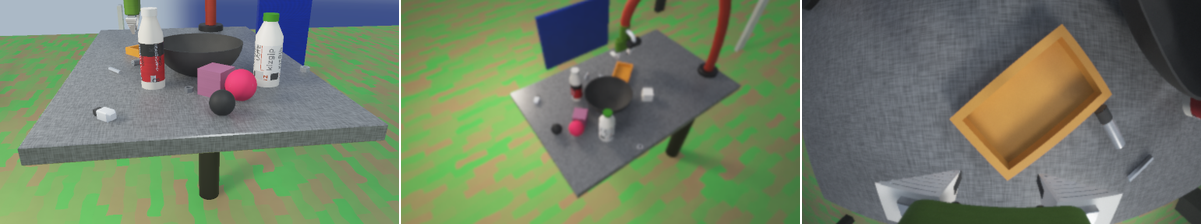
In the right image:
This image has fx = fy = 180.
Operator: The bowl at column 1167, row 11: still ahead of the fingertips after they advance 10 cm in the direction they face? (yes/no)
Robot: no
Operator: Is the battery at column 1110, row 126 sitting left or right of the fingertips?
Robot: right
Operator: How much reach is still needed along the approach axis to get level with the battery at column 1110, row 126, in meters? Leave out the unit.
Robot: 0.043
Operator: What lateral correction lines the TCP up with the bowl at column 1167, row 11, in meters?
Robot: 0.214 to the right
